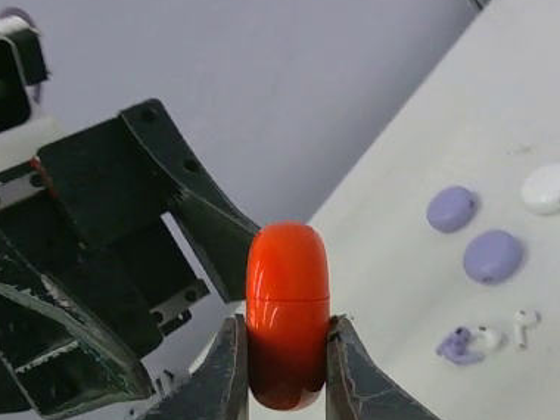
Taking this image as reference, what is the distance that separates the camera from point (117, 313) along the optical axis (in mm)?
245

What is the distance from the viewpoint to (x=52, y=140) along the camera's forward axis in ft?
0.871

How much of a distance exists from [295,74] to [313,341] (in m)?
0.708

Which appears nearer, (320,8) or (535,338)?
(535,338)

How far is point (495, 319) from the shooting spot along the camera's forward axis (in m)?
0.449

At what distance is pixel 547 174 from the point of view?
0.492 metres

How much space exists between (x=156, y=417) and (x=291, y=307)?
0.170 feet

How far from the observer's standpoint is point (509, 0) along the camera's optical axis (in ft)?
2.557

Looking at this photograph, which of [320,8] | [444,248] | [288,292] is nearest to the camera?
[288,292]

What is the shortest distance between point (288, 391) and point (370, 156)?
0.673 meters

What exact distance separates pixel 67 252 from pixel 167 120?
0.073 m

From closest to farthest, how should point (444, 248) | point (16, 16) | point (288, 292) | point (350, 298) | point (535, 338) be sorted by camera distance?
point (288, 292) < point (16, 16) < point (535, 338) < point (444, 248) < point (350, 298)

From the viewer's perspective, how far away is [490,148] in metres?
0.602

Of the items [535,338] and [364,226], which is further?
[364,226]

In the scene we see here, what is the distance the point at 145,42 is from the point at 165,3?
5.2 cm

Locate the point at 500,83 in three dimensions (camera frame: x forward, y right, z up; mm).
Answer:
(667, 254, 145)

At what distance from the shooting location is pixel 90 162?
255 millimetres

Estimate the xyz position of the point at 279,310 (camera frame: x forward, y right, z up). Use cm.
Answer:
(12.8, 0.0, -2.3)

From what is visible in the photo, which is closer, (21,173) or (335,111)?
(21,173)

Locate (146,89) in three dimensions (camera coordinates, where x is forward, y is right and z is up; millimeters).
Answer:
(741, -166, 149)

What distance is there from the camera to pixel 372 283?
1.959ft

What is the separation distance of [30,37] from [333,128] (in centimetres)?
61.7

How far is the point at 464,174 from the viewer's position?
604 mm
